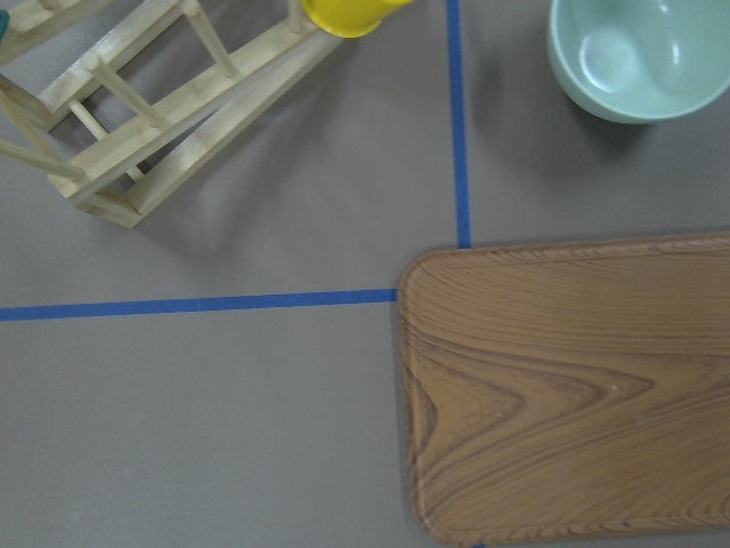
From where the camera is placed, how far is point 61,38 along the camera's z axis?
0.425 meters

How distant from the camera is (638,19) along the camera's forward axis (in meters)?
0.408

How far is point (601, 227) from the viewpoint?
1.346ft

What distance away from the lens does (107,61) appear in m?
0.407

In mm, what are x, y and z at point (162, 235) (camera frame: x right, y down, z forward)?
(-159, -32, 415)

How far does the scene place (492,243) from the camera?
1.349ft

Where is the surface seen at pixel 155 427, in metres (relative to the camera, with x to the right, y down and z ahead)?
(-0.161, 0.115, 0.406)

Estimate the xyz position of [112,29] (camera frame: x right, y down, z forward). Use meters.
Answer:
(-0.203, -0.199, 0.424)

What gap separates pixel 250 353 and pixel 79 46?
283mm

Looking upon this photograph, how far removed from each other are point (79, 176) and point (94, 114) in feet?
0.456

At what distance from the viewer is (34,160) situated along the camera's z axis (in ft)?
0.892

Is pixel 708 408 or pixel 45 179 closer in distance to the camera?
pixel 708 408

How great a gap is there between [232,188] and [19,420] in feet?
0.796

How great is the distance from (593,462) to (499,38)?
33.3cm

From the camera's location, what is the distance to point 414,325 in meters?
0.398

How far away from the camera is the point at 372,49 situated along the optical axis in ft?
1.382

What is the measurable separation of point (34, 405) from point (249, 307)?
0.182m

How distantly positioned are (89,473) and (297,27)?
1.189 feet

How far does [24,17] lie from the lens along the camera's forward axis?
33.2cm
